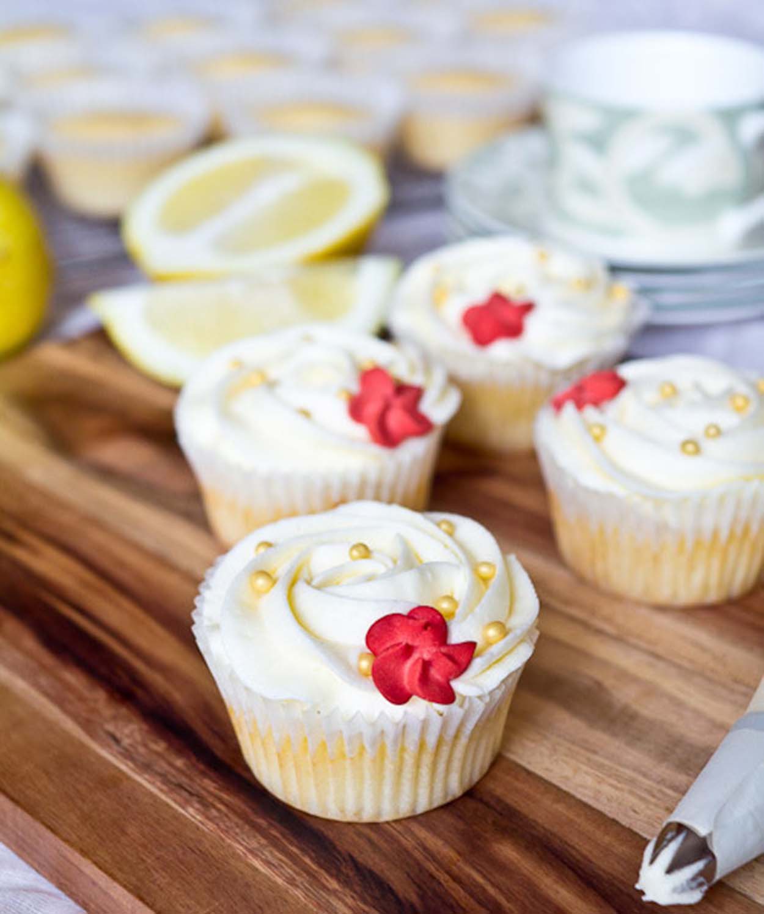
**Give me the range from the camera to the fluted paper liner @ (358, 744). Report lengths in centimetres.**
Somewhere near 36.0 cm.

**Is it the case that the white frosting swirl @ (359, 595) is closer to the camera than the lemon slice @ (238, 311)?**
yep

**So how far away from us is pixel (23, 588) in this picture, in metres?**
The depth is 0.439 m.

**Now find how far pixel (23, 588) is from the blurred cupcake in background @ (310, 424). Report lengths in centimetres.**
Somewhere around 7.9 cm.

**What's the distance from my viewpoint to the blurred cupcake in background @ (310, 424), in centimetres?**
Looks like 43.4 cm.

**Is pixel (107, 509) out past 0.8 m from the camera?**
nope

